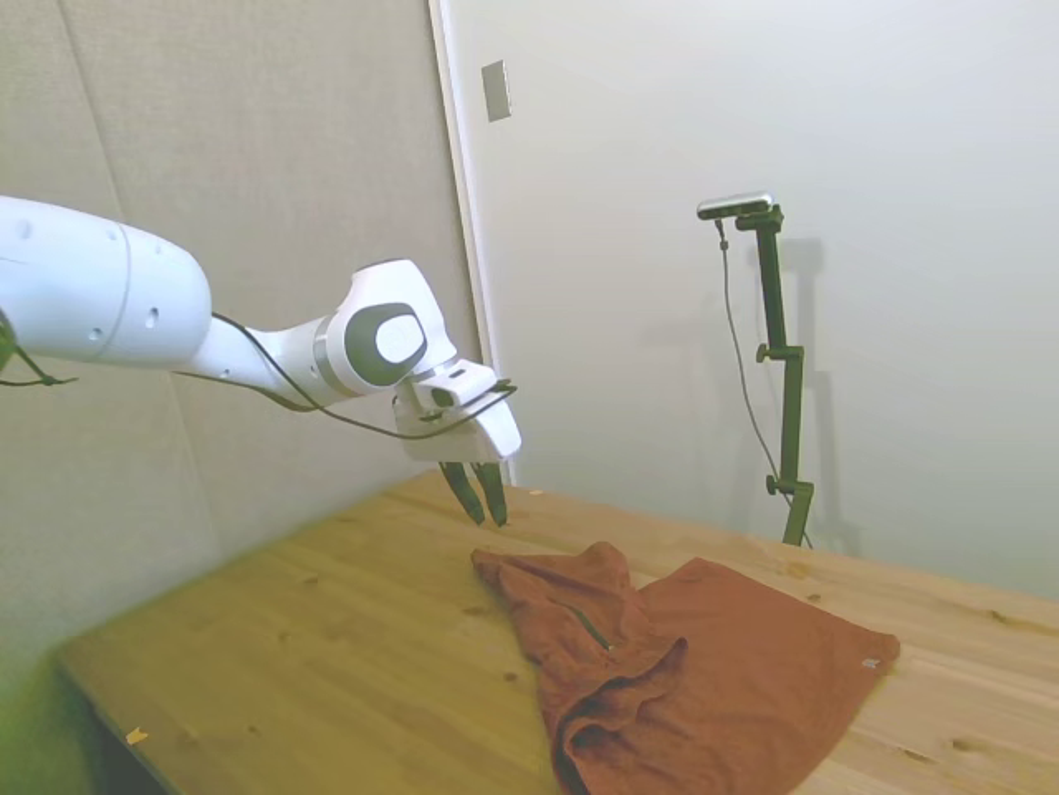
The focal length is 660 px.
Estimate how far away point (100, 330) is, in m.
0.468
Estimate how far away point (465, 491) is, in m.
0.848
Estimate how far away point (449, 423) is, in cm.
79.4
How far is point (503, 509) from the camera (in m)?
0.837
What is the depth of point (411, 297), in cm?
73.9
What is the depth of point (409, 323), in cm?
70.6
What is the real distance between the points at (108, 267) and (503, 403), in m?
0.408
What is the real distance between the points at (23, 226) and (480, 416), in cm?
43.0
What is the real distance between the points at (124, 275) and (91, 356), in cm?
7.1
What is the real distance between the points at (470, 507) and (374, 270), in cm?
32.4
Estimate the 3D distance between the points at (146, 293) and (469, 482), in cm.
46.0
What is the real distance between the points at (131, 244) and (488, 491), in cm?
46.7
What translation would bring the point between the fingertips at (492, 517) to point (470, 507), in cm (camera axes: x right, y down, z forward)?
-2.8, -1.2, 0.3
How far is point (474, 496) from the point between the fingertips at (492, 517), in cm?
3.6
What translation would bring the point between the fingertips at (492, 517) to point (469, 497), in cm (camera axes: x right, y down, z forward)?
-3.0, -2.6, -0.4
